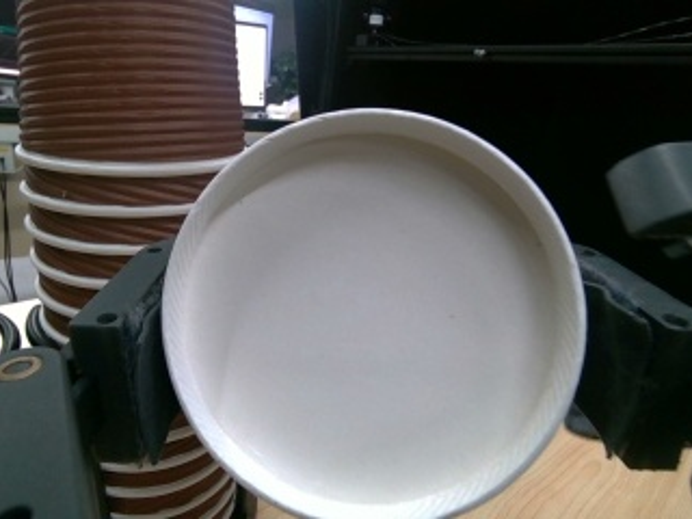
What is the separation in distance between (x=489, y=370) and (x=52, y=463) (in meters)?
0.067

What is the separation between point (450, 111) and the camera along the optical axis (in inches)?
53.60

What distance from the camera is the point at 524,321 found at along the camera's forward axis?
0.083m

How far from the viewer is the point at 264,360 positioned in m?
0.084

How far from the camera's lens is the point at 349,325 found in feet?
0.278

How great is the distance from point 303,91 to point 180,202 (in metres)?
1.511

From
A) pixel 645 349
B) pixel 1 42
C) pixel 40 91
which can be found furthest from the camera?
pixel 1 42

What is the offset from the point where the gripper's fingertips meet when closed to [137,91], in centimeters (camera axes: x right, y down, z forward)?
(-6.9, -6.1, 3.2)

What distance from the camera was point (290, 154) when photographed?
0.270ft

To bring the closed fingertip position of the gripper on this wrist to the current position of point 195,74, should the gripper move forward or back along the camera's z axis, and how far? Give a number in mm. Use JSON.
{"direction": "forward", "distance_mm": 41}

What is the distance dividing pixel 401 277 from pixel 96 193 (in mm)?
118

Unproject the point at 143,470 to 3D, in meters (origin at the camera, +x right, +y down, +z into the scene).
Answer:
(-0.085, 0.088, 0.190)

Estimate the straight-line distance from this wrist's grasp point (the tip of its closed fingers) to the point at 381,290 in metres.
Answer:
0.029

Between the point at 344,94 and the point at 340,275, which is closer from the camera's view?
the point at 340,275

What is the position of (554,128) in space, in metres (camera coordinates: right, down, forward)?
(0.511, -0.323, 1.189)

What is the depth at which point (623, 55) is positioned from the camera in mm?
1019

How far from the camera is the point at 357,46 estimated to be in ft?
4.816

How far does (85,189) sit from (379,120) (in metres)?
0.118

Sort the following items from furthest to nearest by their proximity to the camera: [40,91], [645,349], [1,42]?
1. [1,42]
2. [40,91]
3. [645,349]

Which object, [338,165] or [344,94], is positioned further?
[344,94]

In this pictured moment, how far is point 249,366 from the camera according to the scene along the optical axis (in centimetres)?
8.4

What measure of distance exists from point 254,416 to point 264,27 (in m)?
2.348

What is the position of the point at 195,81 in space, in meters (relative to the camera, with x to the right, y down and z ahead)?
(-0.051, -0.060, 0.156)

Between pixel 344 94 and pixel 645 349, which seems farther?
pixel 344 94

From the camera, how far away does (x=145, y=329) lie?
0.074 m

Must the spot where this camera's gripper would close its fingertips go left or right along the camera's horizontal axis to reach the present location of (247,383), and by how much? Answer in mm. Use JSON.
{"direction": "left", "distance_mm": 20}

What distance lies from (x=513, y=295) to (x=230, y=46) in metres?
0.141
